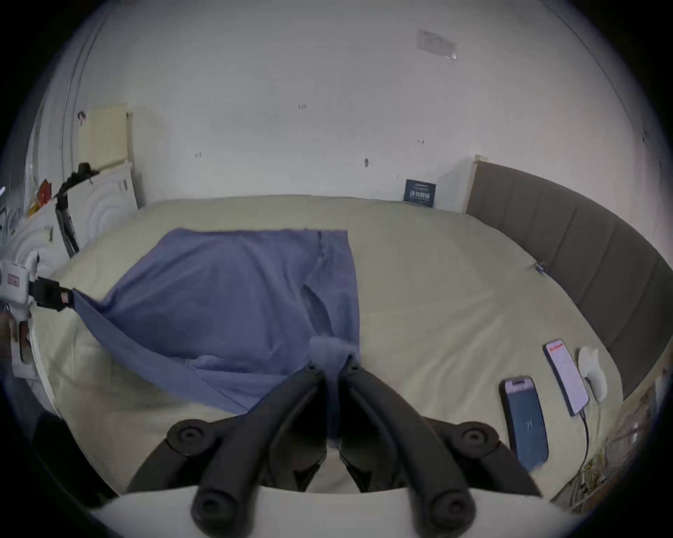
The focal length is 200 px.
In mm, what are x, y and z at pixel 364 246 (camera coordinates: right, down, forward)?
(70, -56, 488)

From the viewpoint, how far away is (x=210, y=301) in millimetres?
293

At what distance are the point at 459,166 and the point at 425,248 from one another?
77.8 centimetres

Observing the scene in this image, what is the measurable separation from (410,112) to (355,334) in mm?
1063

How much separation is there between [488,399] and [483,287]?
0.256 m

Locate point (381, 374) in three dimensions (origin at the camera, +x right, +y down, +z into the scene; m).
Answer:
(0.055, 0.130, 0.220)

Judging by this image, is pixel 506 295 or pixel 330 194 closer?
pixel 506 295

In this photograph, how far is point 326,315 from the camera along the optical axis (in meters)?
0.280

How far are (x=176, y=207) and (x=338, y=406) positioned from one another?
1.212 metres

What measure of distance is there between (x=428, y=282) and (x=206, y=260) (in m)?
0.468

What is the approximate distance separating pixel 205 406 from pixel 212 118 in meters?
1.291

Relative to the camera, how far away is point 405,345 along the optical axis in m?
0.256

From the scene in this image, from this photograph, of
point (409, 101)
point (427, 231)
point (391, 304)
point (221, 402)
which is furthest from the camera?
point (409, 101)

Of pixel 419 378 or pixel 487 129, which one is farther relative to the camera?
pixel 487 129

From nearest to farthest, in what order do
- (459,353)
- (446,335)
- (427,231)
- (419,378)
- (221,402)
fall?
1. (221,402)
2. (419,378)
3. (459,353)
4. (446,335)
5. (427,231)

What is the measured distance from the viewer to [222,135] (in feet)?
2.696

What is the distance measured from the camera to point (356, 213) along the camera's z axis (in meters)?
0.707

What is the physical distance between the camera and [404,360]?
0.775ft

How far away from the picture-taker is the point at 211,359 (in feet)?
0.652

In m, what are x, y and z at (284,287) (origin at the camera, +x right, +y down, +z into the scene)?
(-0.086, 0.029, 0.322)

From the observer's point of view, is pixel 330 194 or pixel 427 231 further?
pixel 330 194

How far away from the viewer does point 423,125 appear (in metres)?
0.781

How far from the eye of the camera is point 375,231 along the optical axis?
56.9 centimetres
